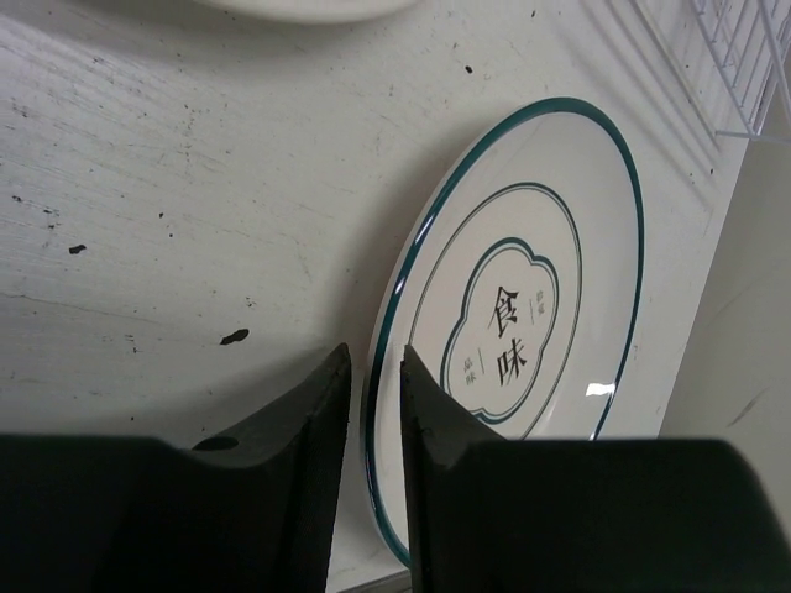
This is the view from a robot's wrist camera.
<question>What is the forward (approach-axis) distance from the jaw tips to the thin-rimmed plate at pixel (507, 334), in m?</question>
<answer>0.047 m</answer>
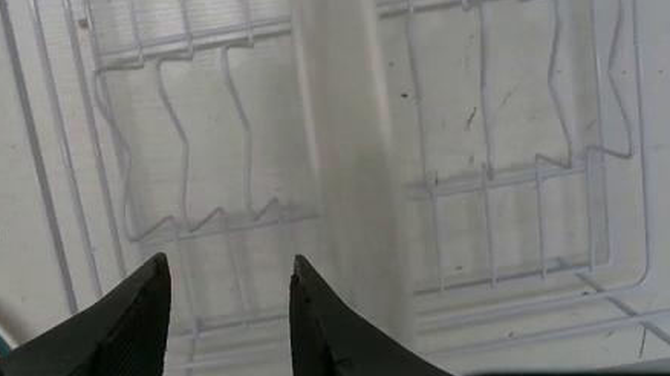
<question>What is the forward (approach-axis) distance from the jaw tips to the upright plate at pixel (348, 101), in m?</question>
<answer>0.189 m</answer>
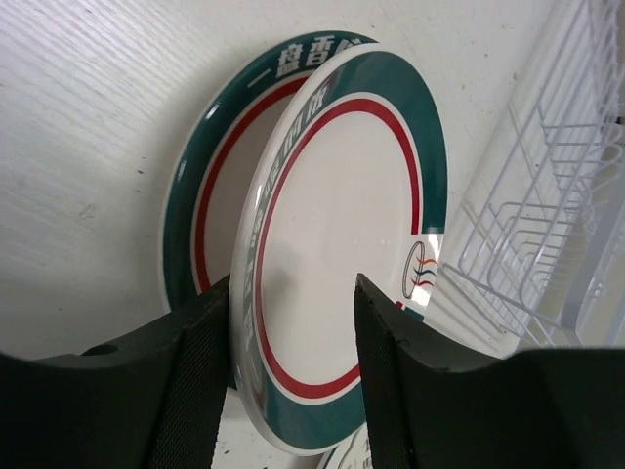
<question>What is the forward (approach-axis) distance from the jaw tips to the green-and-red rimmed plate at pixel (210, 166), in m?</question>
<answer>0.042 m</answer>
